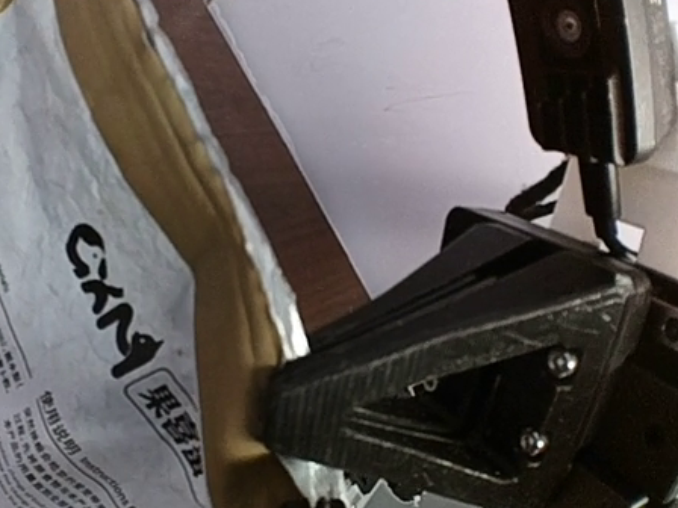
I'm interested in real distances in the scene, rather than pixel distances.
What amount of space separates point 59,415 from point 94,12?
0.384ft

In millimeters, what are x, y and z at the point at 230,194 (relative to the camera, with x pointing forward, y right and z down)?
(105, -23, -13)

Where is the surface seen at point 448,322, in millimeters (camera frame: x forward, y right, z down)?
(100, 22, 14)

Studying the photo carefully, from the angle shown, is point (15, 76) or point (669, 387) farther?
point (15, 76)

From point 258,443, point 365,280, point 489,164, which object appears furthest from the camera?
point 365,280

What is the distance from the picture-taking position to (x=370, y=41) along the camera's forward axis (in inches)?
29.38

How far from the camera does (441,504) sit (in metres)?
0.655

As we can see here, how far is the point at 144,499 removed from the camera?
0.439 ft

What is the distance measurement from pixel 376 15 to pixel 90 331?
0.729 meters

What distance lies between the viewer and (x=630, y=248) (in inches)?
5.11

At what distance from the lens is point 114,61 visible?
110 millimetres

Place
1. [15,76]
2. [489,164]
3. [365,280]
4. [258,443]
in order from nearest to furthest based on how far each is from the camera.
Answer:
1. [258,443]
2. [15,76]
3. [489,164]
4. [365,280]

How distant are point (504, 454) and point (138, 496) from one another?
0.347 ft

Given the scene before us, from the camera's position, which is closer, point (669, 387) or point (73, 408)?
point (669, 387)

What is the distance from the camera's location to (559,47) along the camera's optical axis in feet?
0.349

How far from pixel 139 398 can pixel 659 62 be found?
0.157 m

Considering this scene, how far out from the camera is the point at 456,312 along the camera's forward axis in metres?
0.103

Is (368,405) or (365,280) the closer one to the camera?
(368,405)

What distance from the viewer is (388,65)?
29.27 inches

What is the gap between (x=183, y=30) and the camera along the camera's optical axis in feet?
2.289

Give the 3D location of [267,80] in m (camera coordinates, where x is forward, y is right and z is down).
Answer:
(0.839, -0.121, -0.298)

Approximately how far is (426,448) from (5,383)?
0.132 meters

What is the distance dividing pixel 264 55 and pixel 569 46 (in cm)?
80.7
